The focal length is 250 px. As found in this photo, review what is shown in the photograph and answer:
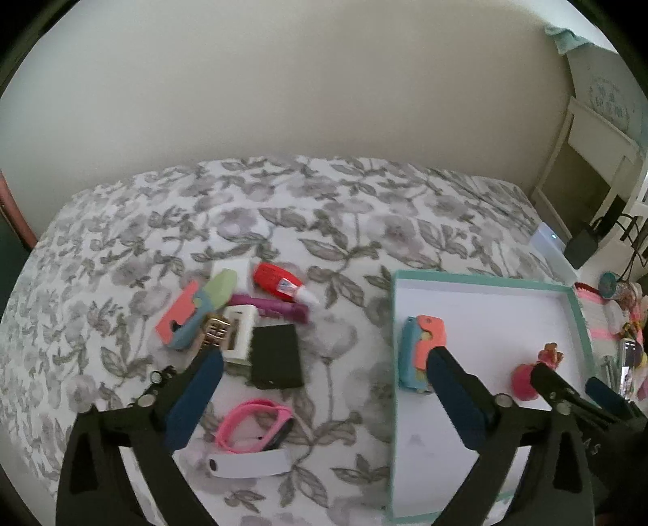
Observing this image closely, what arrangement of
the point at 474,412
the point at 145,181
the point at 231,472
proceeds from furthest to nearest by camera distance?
1. the point at 145,181
2. the point at 231,472
3. the point at 474,412

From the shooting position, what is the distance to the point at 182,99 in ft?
1.149

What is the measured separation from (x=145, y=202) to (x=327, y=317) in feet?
1.343

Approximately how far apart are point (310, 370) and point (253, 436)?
0.264 ft

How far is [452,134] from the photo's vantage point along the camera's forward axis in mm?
393

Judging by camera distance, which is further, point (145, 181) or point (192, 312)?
point (145, 181)

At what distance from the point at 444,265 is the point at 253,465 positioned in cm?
28.7

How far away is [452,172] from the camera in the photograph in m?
0.413

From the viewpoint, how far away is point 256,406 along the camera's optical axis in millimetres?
181

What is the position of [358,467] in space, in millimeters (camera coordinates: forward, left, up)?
(162, -29, -157)

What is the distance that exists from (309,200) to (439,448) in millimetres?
343

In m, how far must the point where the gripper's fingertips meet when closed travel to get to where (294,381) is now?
0.080

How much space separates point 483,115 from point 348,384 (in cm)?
53.9

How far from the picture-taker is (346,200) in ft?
1.138

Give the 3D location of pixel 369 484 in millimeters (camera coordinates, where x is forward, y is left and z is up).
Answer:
(152, -39, -172)

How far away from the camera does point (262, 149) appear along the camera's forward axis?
1.467 feet

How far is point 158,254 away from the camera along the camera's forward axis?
281 mm

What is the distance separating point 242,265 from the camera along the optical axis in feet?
0.815

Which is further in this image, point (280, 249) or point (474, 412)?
point (280, 249)

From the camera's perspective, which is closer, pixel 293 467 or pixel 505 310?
pixel 293 467

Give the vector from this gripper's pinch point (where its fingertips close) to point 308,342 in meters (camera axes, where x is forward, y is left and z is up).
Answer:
(0.099, 0.014, -0.026)

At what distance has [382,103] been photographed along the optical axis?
368mm

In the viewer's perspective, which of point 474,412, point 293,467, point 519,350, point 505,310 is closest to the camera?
point 474,412

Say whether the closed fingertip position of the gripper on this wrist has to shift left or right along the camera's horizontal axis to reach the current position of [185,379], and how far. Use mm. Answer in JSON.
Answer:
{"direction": "left", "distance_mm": 50}

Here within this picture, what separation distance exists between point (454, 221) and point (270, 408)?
337 millimetres

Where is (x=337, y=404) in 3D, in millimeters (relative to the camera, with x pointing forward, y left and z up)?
(196, -13, -109)

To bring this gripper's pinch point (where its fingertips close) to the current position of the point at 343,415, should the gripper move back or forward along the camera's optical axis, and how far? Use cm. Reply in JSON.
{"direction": "forward", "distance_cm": 6.0}
